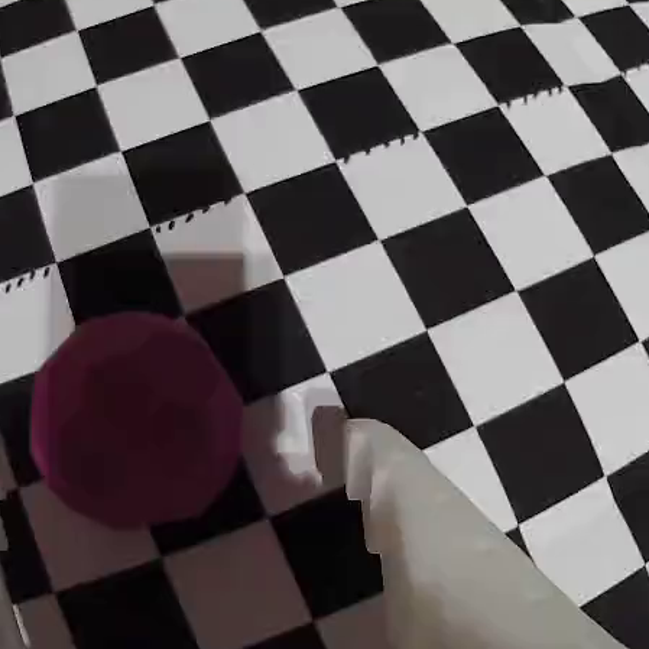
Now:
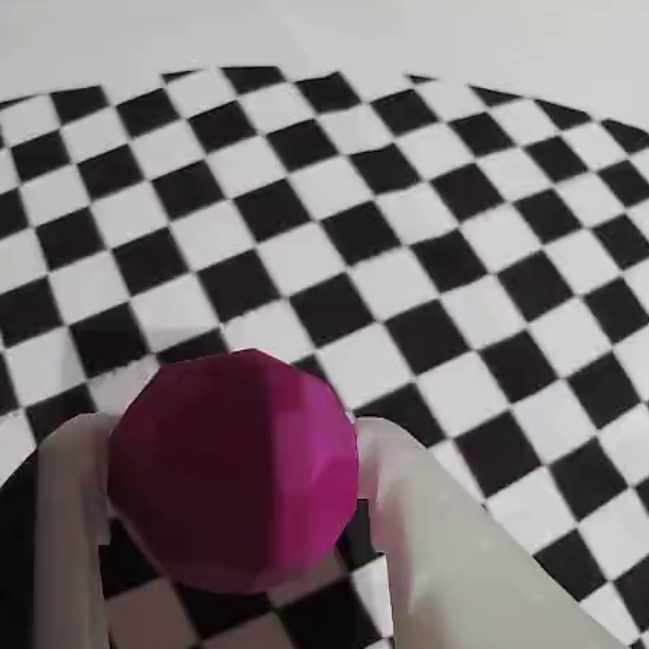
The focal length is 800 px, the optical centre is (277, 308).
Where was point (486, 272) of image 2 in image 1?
out of view
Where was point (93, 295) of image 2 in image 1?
[158, 114]
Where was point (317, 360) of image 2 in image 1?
[466, 217]
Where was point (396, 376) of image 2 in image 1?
[565, 247]
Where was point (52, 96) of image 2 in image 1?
out of view
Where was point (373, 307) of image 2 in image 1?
[533, 155]
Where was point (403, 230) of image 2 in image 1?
[561, 68]
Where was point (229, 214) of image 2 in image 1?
[343, 25]
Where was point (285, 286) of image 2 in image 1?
[420, 118]
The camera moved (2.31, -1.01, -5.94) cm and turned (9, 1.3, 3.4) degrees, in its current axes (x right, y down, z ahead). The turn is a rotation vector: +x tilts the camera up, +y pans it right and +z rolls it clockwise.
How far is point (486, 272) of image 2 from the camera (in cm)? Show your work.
In image 1: out of view, so can't triangulate
Depth ≈ 23.2 cm
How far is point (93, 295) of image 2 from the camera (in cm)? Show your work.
In image 1: (158, 114)
Lens distortion: too large to triangulate
Depth ≈ 22.9 cm
